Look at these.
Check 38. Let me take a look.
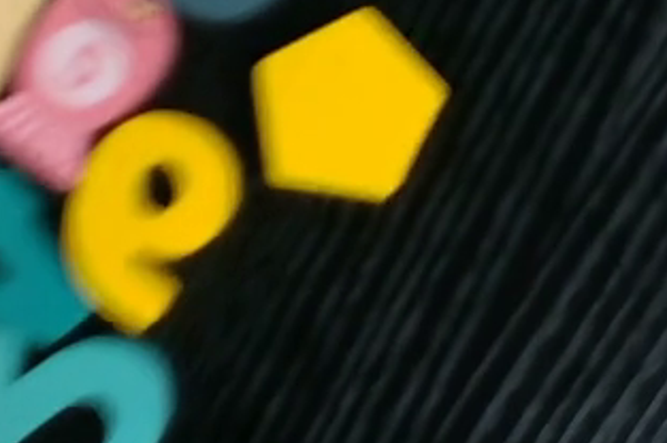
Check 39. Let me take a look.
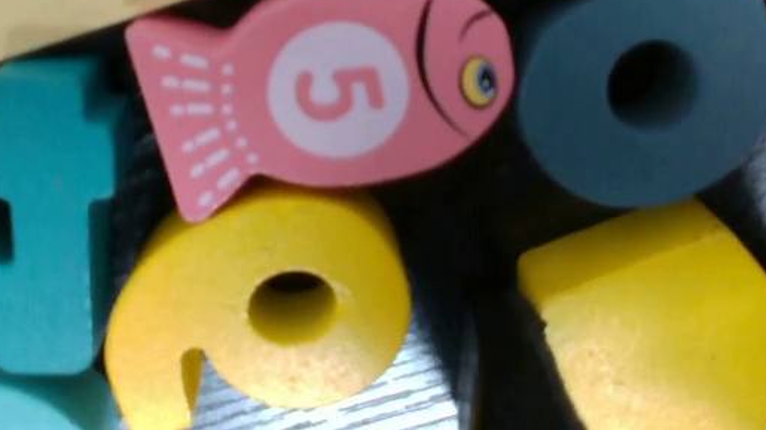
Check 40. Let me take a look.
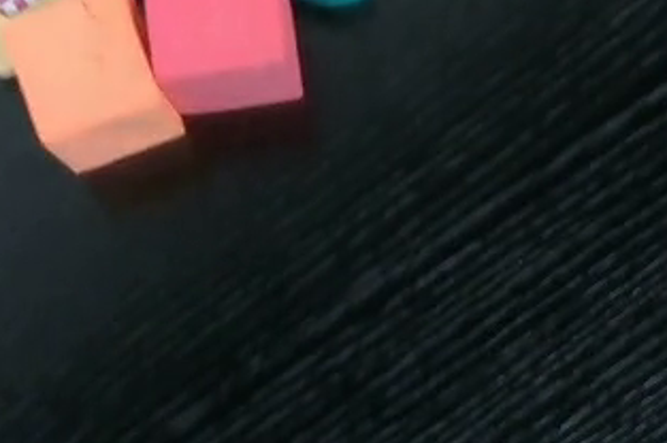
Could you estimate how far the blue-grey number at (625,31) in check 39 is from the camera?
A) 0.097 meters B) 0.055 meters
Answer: A
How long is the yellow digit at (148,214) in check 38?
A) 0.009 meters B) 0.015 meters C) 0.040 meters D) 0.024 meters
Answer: C
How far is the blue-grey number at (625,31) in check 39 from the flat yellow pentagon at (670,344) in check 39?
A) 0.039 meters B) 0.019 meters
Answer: A
